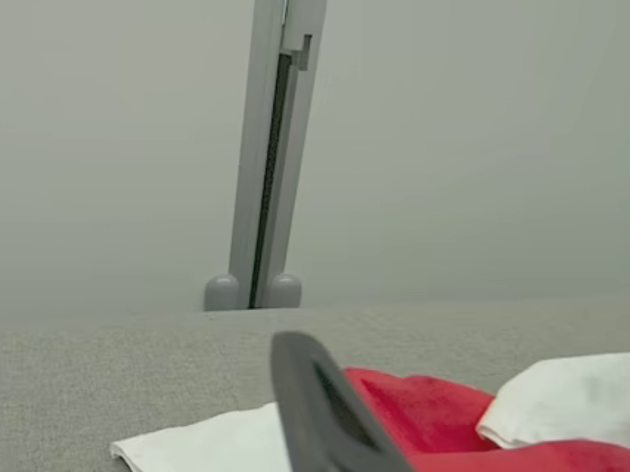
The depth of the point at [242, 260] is 33 in.
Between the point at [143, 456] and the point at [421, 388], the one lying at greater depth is the point at [421, 388].
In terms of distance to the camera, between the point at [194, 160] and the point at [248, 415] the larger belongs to the point at [194, 160].
